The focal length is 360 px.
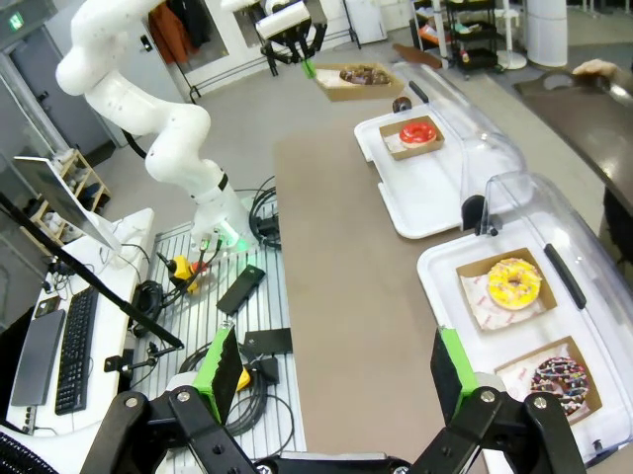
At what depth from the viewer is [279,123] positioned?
291.8 cm

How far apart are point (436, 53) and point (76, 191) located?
11.894ft

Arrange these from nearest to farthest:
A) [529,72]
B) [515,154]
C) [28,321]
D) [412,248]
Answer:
[515,154], [412,248], [28,321], [529,72]

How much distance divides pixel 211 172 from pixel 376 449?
76.1 cm

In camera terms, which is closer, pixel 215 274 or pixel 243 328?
pixel 243 328

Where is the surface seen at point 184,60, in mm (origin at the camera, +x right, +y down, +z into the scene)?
(-1542, -2153, 3601)

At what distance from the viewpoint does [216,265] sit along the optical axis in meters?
1.026

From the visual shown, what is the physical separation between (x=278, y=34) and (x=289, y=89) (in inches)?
124.12

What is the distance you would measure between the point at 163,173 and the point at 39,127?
165.93 inches

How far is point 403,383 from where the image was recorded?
0.524 meters

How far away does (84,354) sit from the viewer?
843 mm

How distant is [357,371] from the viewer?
0.558m

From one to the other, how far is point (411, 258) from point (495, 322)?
0.677ft

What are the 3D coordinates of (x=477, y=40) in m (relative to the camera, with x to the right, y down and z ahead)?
(1.409, -1.793, 2.562)

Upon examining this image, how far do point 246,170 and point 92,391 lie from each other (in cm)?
207.3

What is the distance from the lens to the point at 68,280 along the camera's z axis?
1124 millimetres

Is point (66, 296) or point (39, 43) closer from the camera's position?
point (66, 296)

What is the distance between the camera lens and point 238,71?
3979mm

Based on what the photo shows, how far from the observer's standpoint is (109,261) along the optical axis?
1.105 m

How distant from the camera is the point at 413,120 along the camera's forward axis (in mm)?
893

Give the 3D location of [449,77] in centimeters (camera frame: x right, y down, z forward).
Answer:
(115.4, -145.6, 273.0)

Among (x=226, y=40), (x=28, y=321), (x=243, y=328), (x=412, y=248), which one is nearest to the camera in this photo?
(x=412, y=248)

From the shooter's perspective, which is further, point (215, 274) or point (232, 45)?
point (232, 45)
